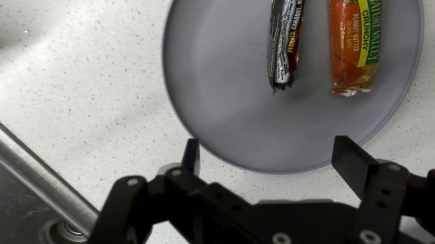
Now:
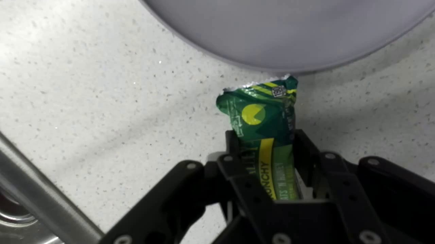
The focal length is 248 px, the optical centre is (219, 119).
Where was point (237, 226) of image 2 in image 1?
on the gripper
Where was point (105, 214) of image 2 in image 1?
out of view
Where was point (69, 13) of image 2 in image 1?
[151, 145]
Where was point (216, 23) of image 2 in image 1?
[242, 148]
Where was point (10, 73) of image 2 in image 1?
[111, 178]
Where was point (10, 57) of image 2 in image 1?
[111, 169]
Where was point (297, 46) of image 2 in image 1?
[291, 157]
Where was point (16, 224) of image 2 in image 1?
out of view
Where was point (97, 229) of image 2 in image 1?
out of view
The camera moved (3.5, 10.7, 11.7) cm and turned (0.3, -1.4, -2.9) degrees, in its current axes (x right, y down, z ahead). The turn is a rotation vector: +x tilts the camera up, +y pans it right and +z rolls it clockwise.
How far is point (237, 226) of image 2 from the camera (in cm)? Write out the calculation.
Match in image 1: it moves with the camera, so can't triangulate
Estimated depth ≈ 8.2 cm
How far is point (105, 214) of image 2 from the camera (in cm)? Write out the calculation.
Match in image 1: out of view, so can't triangulate
Estimated depth ≈ 25.3 cm
